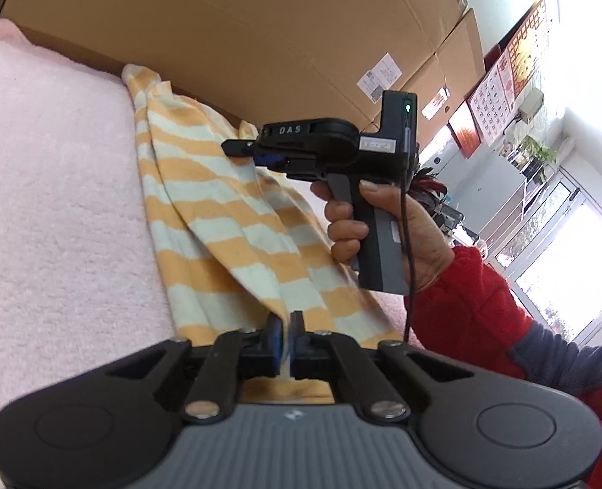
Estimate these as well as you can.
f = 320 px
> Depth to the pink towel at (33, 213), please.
12.0cm
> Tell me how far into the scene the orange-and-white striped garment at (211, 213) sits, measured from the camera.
21.3cm
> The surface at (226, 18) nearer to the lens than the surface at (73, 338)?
No
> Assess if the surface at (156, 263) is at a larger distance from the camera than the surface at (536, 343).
No
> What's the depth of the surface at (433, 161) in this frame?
98.0cm
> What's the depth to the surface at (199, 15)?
31.2cm
